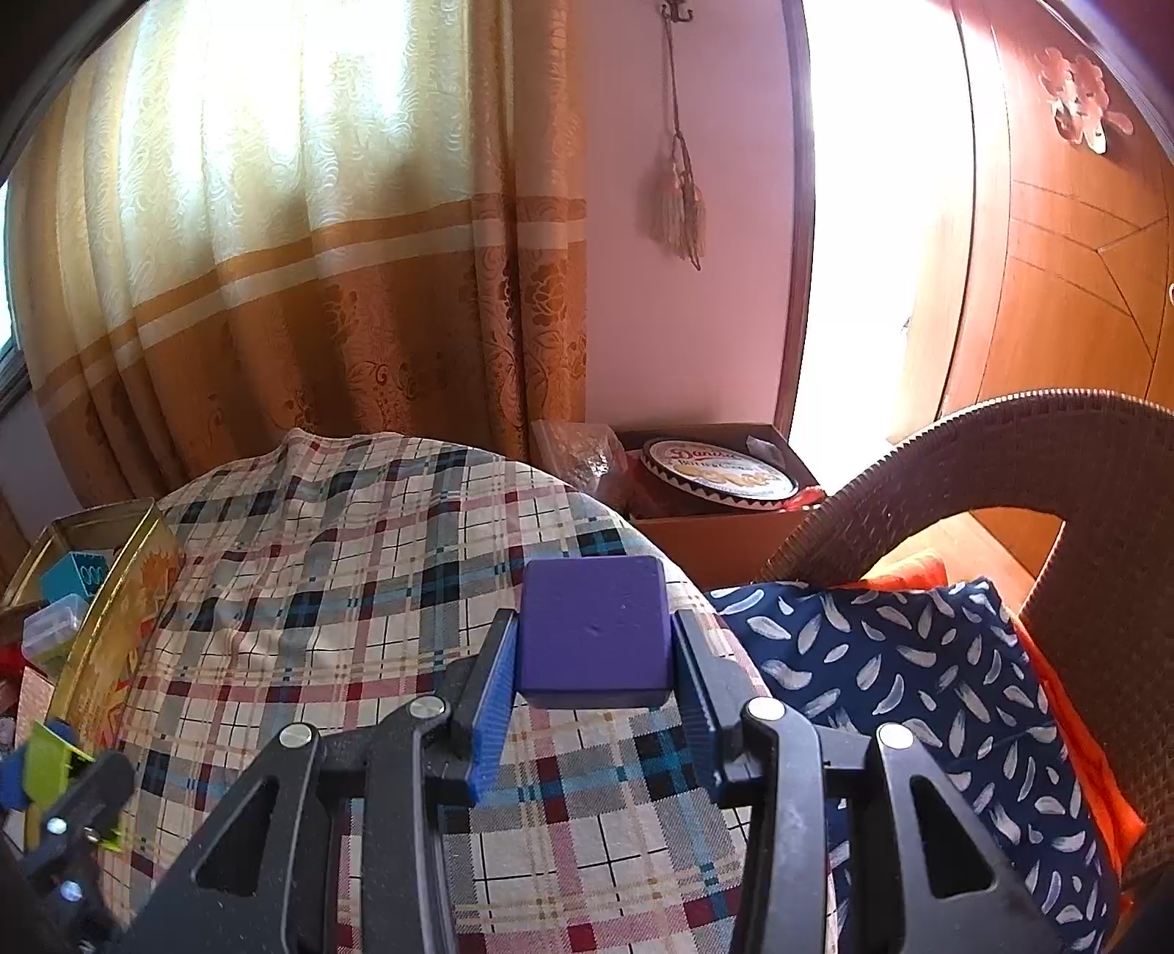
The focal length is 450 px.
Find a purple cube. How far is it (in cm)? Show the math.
Location: (593, 630)
Edges: (518, 634), (669, 630)
Span in pixels = √((669 - 518)² + (634 - 630)²) = 151 px
True span ≈ 3.8 cm
Depth = focal length · true span / span in pixels = 450 · 3.8 / 151 = 11.3 cm
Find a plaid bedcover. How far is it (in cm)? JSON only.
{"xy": [344, 568], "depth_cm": 22.5}
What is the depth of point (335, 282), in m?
0.432
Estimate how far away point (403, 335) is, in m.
0.553
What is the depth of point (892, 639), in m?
0.237
